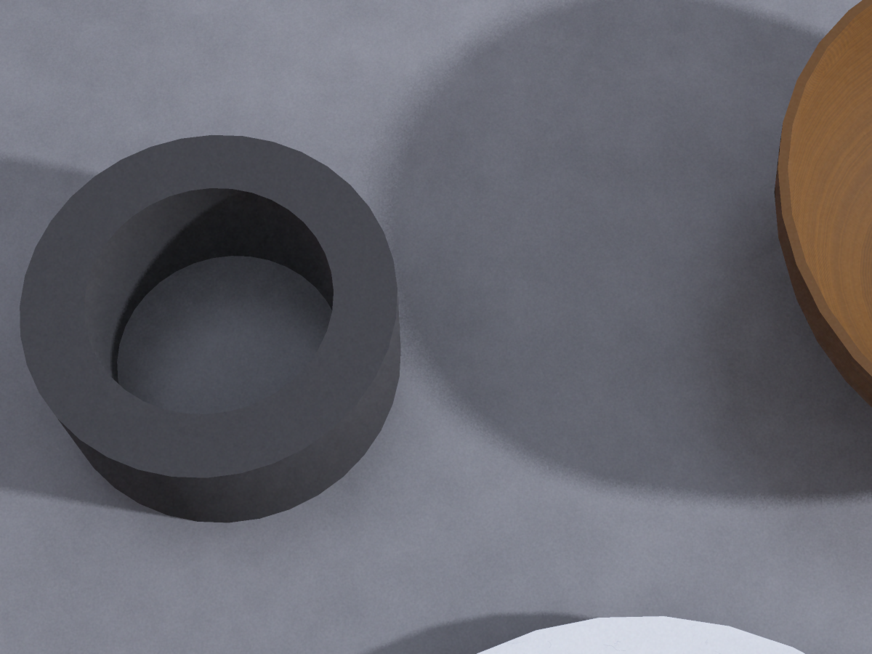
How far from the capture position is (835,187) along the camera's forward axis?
471mm

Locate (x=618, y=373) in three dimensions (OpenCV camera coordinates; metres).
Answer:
(0.061, 0.016, 0.466)

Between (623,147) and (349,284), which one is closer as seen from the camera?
(349,284)

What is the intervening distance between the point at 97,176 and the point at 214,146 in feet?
0.125

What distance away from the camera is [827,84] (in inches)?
17.81

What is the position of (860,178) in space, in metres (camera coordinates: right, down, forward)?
(0.146, -0.051, 0.479)

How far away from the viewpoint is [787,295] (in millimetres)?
477

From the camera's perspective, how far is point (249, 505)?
43.1 centimetres

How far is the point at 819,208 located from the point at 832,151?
0.069 feet

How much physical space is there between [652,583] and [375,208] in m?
0.161

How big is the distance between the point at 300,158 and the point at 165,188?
4.4 centimetres

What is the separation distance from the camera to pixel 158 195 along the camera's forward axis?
43.8 centimetres

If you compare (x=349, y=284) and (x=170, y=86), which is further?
(x=170, y=86)

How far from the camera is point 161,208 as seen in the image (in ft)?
1.450

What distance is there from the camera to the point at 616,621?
1.361 feet

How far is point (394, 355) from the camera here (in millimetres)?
437

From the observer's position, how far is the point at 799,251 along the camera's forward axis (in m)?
0.406

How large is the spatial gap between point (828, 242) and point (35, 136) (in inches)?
11.08

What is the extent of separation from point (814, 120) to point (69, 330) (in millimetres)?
247

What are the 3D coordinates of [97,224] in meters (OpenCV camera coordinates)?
(-0.106, -0.032, 0.434)

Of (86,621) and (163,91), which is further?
(163,91)
